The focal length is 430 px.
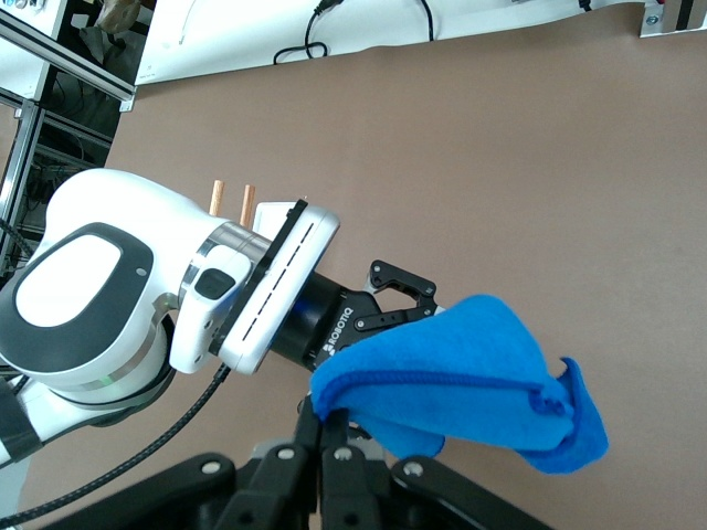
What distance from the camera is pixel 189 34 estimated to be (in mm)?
1053

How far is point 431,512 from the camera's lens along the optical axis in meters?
0.100

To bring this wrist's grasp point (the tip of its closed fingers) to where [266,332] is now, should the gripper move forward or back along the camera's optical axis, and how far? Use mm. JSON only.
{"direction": "forward", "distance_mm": 127}

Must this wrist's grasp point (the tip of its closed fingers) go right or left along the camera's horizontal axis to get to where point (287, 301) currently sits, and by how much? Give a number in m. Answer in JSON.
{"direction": "left", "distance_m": 0.037}

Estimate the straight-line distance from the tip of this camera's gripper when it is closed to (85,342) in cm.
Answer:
18.7

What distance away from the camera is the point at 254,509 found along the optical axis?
0.292 ft

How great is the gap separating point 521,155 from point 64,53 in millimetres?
1092

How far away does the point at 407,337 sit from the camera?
15.7 cm

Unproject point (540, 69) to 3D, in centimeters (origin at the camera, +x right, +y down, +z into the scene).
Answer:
(25.5, -27.4, 58.7)

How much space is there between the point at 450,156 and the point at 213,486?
1.964ft

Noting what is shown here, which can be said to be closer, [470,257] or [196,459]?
[196,459]

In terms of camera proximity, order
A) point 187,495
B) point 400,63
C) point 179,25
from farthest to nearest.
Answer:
point 179,25
point 400,63
point 187,495

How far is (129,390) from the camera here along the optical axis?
0.991 feet

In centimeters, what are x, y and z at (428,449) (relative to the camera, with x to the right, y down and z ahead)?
(2.8, 7.1, 16.5)

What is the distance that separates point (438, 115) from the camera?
65.7 cm

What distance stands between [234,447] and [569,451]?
27.31 inches

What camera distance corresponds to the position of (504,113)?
1.978ft

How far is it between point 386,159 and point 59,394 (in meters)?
0.540

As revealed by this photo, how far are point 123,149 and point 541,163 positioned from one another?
104.2 centimetres

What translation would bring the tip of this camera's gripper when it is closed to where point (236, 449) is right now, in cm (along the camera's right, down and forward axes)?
(-19.7, 26.0, 57.7)

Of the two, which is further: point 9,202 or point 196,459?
point 9,202

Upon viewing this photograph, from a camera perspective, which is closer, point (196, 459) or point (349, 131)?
point (196, 459)

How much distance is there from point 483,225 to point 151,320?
44.2 centimetres

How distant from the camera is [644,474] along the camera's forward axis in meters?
0.451

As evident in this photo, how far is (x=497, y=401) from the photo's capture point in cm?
15.6

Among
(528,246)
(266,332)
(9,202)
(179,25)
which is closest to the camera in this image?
(266,332)

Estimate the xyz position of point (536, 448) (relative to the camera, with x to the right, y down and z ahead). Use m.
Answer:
(0.071, 0.072, 0.166)
